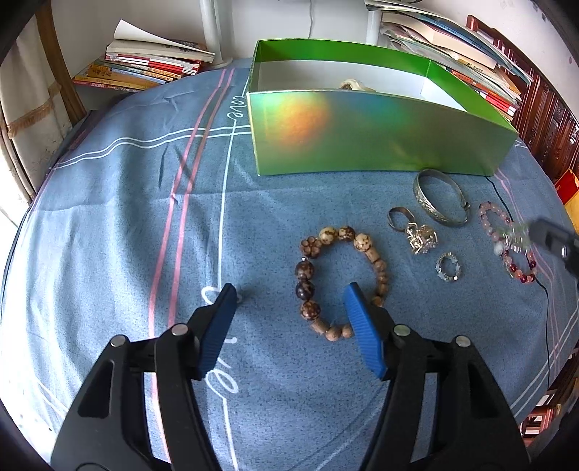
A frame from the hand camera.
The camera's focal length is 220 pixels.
From the lens, the spot at pixel (99, 250) is about 0.140 meters away.
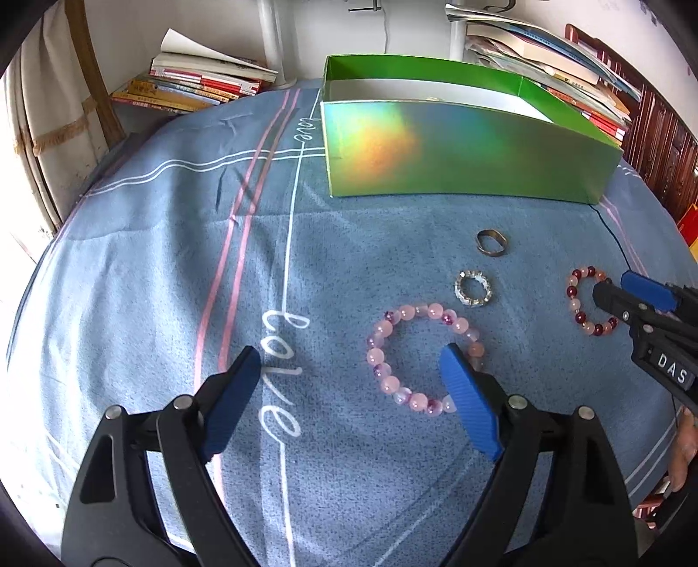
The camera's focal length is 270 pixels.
From the lens, the spot at pixel (138, 310) is about 0.141 meters away.
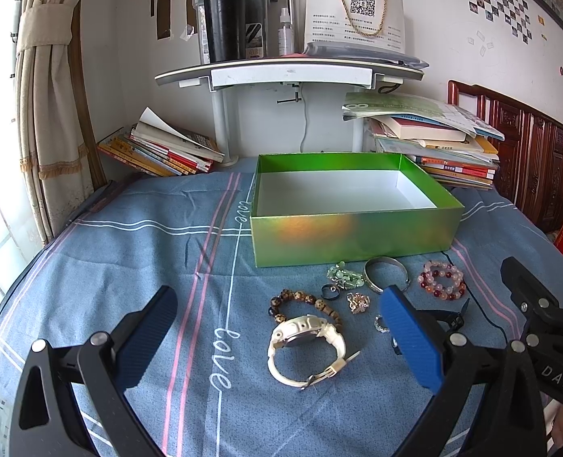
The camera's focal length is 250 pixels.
From the lens, the spot at pixel (253, 53) is about 0.395 meters away.
